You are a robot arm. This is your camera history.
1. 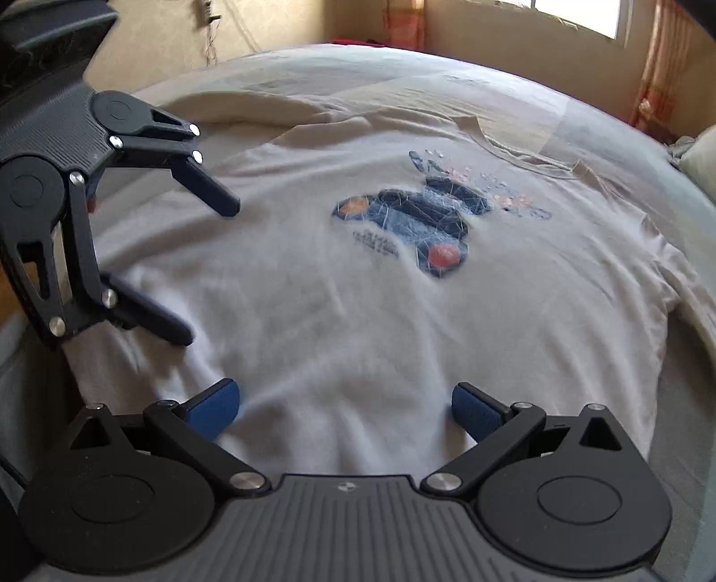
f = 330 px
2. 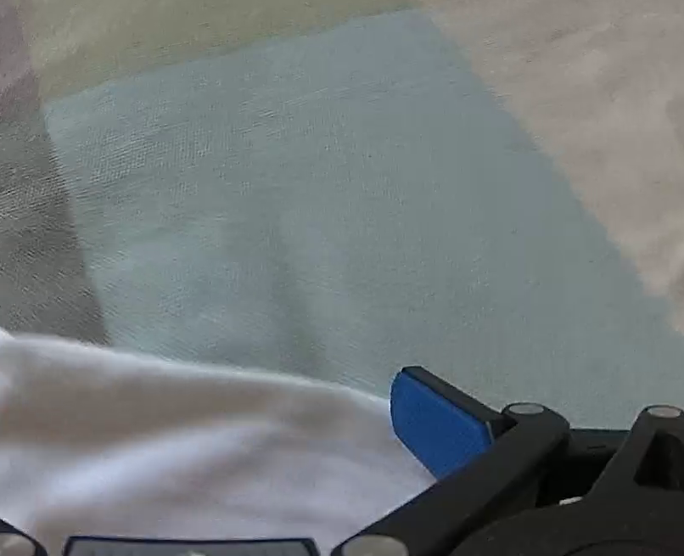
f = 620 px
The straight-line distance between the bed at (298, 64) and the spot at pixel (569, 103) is 4.5 inches.
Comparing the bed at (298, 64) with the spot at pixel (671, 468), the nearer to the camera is the spot at pixel (671, 468).
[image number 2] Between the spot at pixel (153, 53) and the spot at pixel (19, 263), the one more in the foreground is the spot at pixel (19, 263).
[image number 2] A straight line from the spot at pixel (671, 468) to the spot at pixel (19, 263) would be 6.8 inches long.
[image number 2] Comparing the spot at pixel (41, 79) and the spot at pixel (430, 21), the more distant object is the spot at pixel (430, 21).
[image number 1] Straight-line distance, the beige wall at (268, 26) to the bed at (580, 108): 73.0 inches.
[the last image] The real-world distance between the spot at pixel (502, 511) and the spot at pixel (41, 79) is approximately 8.4 inches.
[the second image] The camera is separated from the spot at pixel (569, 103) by 9.7 inches.
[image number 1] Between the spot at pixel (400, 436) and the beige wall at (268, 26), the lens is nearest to the spot at pixel (400, 436).
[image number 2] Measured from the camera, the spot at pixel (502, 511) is 3.0 inches away.
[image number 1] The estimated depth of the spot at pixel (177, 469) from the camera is 2.2 inches.
